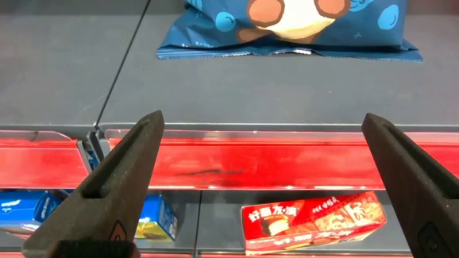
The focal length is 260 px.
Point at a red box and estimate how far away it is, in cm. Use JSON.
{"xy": [312, 219], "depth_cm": 43.3}
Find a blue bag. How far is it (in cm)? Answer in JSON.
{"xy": [291, 17], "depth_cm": 17.8}
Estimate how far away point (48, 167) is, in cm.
18.2
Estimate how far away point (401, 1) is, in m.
0.176
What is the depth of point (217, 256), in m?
0.496
